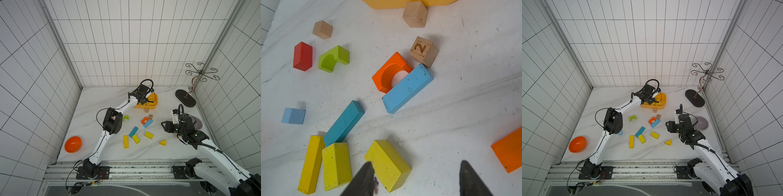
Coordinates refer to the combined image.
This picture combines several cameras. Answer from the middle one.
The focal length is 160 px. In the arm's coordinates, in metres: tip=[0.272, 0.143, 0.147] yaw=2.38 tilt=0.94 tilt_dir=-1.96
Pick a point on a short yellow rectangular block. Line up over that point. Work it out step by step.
Short yellow rectangular block: at (388, 164)
Spot straight below the gripper: (462, 158)
Error right in the image ≈ -0.091 m
Error up in the image ≈ -0.008 m
Image right, in the arm's axes = (cos(yaw), sin(yaw)) = (cos(2.38), sin(2.38)) = (-0.724, 0.690)
Image up, in the arm's axes = (-sin(yaw), cos(yaw)) = (-0.690, -0.724)
Move = error right × image right + error up × image up = -0.091 × (-0.724, 0.690) + (-0.008) × (-0.690, -0.724) = (0.071, -0.057) m
New position = tip + move = (0.272, 0.143) + (0.071, -0.057) = (0.343, 0.086) m
Length of the move = √(0.071² + (-0.057)²) = 0.091 m
Lined up before moving (within 0.02 m)? 0.091 ≥ 0.02, so no
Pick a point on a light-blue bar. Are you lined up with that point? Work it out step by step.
Light-blue bar: at (407, 88)
Spot straight below the gripper: (462, 158)
Error right in the image ≈ -0.070 m
Error up in the image ≈ 0.089 m
Image right, in the arm's axes = (cos(yaw), sin(yaw)) = (cos(2.38), sin(2.38)) = (-0.724, 0.690)
Image up, in the arm's axes = (-sin(yaw), cos(yaw)) = (-0.690, -0.724)
Move = error right × image right + error up × image up = -0.070 × (-0.724, 0.690) + 0.089 × (-0.690, -0.724) = (-0.011, -0.113) m
New position = tip + move = (0.272, 0.143) + (-0.011, -0.113) = (0.261, 0.030) m
Length of the move = √((-0.011)² + (-0.113)²) = 0.114 m
Lined up (within 0.02 m)? 0.114 ≥ 0.02, so no
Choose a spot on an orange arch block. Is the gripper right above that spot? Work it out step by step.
Orange arch block: at (391, 73)
Spot straight below the gripper: (462, 158)
Error right in the image ≈ -0.103 m
Error up in the image ≈ 0.120 m
Image right, in the arm's axes = (cos(yaw), sin(yaw)) = (cos(2.38), sin(2.38)) = (-0.724, 0.690)
Image up, in the arm's axes = (-sin(yaw), cos(yaw)) = (-0.690, -0.724)
Move = error right × image right + error up × image up = -0.103 × (-0.724, 0.690) + 0.120 × (-0.690, -0.724) = (-0.008, -0.158) m
New position = tip + move = (0.272, 0.143) + (-0.008, -0.158) = (0.264, -0.015) m
Length of the move = √((-0.008)² + (-0.158)²) = 0.158 m
Lined up (within 0.02 m)? 0.158 ≥ 0.02, so no
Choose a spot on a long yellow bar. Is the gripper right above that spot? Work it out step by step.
Long yellow bar: at (310, 163)
Spot straight below the gripper: (462, 158)
Error right in the image ≈ -0.273 m
Error up in the image ≈ -0.016 m
Image right, in the arm's axes = (cos(yaw), sin(yaw)) = (cos(2.38), sin(2.38)) = (-0.724, 0.690)
Image up, in the arm's axes = (-sin(yaw), cos(yaw)) = (-0.690, -0.724)
Move = error right × image right + error up × image up = -0.273 × (-0.724, 0.690) + (-0.016) × (-0.690, -0.724) = (0.209, -0.177) m
New position = tip + move = (0.272, 0.143) + (0.209, -0.177) = (0.481, -0.034) m
Length of the move = √(0.209² + (-0.177)²) = 0.274 m
Lined up (within 0.02 m)? 0.274 ≥ 0.02, so no
